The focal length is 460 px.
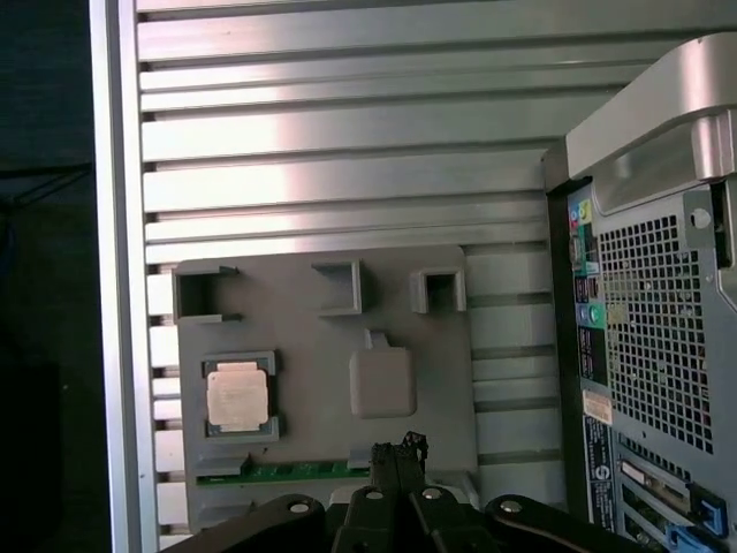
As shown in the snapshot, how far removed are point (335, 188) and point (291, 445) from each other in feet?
0.645

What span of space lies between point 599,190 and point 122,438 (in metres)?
0.384

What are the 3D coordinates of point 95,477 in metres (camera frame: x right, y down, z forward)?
(-0.713, 0.510, 1.182)

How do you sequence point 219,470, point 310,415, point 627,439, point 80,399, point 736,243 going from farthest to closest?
1. point 80,399
2. point 310,415
3. point 219,470
4. point 627,439
5. point 736,243

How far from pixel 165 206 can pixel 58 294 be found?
1.085m

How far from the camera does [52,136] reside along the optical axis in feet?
4.012

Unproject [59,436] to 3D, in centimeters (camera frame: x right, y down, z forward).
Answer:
(-81.0, 40.3, 118.6)

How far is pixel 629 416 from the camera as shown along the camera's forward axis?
26.6 centimetres

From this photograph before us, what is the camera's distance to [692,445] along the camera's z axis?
0.213m

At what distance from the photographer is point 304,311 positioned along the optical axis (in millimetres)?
342

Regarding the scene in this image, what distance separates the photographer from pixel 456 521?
102 millimetres

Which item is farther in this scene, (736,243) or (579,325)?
(579,325)

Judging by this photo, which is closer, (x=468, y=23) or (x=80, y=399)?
(x=468, y=23)

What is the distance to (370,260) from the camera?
0.344 meters

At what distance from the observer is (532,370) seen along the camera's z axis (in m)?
0.345

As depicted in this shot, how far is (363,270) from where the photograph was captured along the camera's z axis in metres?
0.343

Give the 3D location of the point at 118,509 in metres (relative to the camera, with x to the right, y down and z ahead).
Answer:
(-0.191, 0.174, 0.345)

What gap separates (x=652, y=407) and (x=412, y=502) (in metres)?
0.197

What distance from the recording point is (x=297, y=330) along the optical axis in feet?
1.122

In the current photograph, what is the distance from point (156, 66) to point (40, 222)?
1113mm

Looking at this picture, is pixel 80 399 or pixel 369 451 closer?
pixel 369 451

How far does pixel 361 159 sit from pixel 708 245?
232 mm

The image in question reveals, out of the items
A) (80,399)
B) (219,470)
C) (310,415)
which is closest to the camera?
(219,470)
